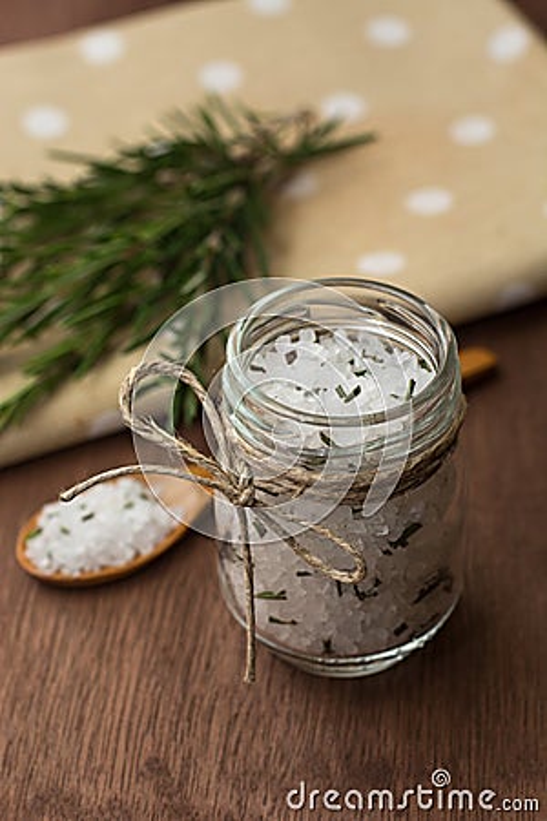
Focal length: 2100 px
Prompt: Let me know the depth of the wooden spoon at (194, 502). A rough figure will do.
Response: About 57 cm from the camera.

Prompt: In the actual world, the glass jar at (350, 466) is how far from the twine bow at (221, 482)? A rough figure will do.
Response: Around 3 cm, point to point.

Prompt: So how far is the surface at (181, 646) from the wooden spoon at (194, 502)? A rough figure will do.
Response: approx 4 cm

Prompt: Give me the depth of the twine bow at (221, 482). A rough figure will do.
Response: 51 cm.

